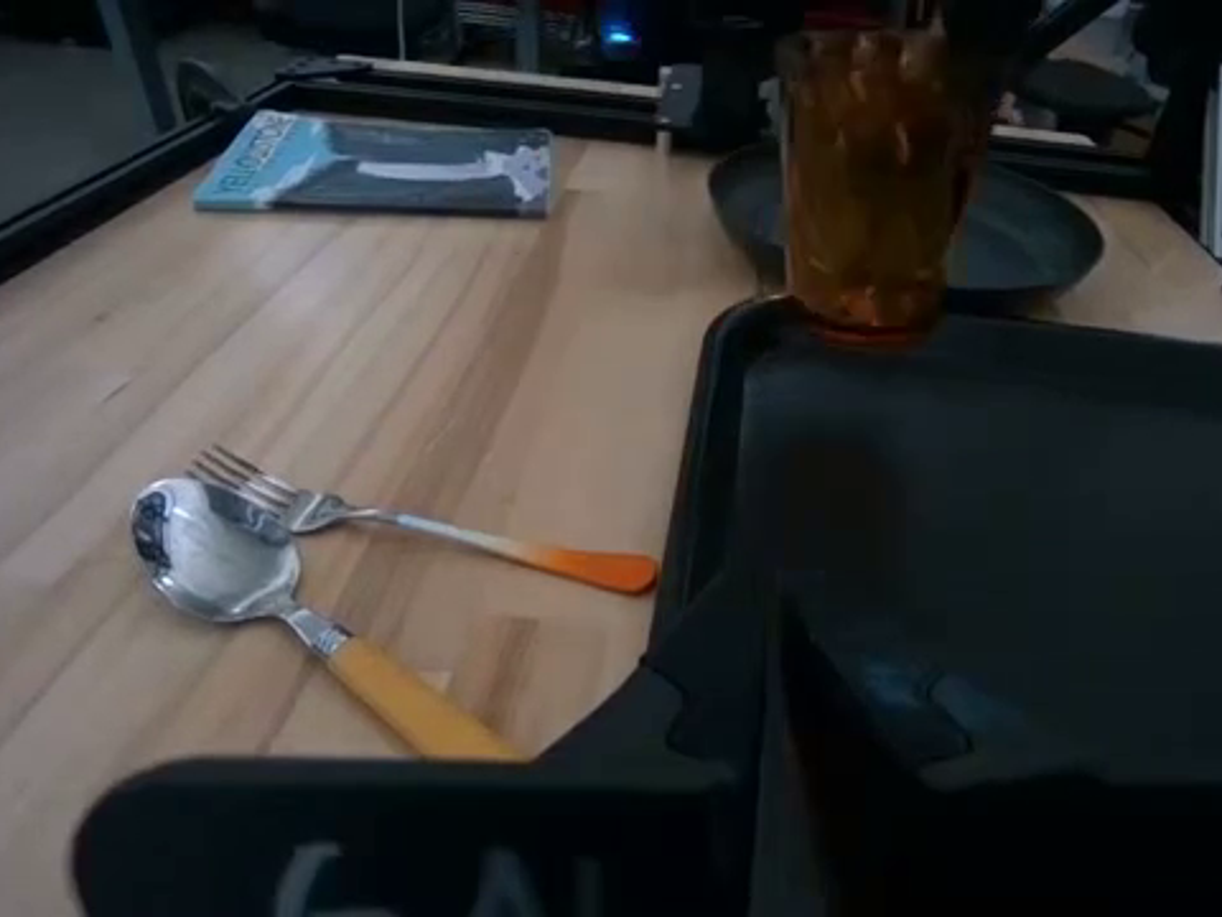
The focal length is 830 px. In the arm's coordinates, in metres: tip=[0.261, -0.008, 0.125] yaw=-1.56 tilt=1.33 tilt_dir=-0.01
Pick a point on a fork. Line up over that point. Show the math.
Fork: pixel (309, 510)
Spot straight below the gripper: below the image
Offset right in the image ~ -0.147 m
Offset up in the image ~ 0.158 m
Image right, in the arm's axes = (cos(yaw), sin(yaw)) = (cos(-1.56), sin(-1.56)) = (0.011, -1.000)
Image up, in the arm's axes = (-sin(yaw), cos(yaw)) = (1.000, 0.011)
Move = offset right * image right + offset up * image up = -0.147 * (0.011, -1.000) + 0.158 * (1.000, 0.011) = (0.156, 0.149) m
Goal = tip + move = (0.261, -0.008) + (0.156, 0.149) = (0.417, 0.141) m
Length of the move = sqrt(0.156**2 + 0.149**2) = 0.216 m
Already lined up (within 0.02 m)? 0.216 >= 0.02, so no
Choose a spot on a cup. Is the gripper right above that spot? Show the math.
Cup: pixel (887, 126)
Spot straight below the gripper: below the image
Offset right in the image ~ 0.048 m
Offset up in the image ~ 0.223 m
Image right, in the arm's axes = (cos(yaw), sin(yaw)) = (cos(-1.56), sin(-1.56)) = (0.011, -1.000)
Image up, in the arm's axes = (-sin(yaw), cos(yaw)) = (1.000, 0.011)
Move = offset right * image right + offset up * image up = 0.048 * (0.011, -1.000) + 0.223 * (1.000, 0.011) = (0.224, -0.046) m
Goal = tip + move = (0.261, -0.008) + (0.224, -0.046) = (0.485, -0.054) m
Length of the move = sqrt(0.224**2 + (-0.046)**2) = 0.229 m
Lined up (within 0.02 m)? 0.229 >= 0.02, so no
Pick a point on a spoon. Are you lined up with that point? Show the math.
Spoon: pixel (220, 551)
Spot straight below the gripper: below the image
Offset right in the image ~ -0.159 m
Offset up in the image ~ 0.120 m
Image right, in the arm's axes = (cos(yaw), sin(yaw)) = (cos(-1.56), sin(-1.56)) = (0.011, -1.000)
Image up, in the arm's axes = (-sin(yaw), cos(yaw)) = (1.000, 0.011)
Move = offset right * image right + offset up * image up = -0.159 * (0.011, -1.000) + 0.120 * (1.000, 0.011) = (0.118, 0.160) m
Goal = tip + move = (0.261, -0.008) + (0.118, 0.160) = (0.379, 0.152) m
Length of the move = sqrt(0.118**2 + 0.160**2) = 0.199 m
Lined up (within 0.02 m)? 0.199 >= 0.02, so no
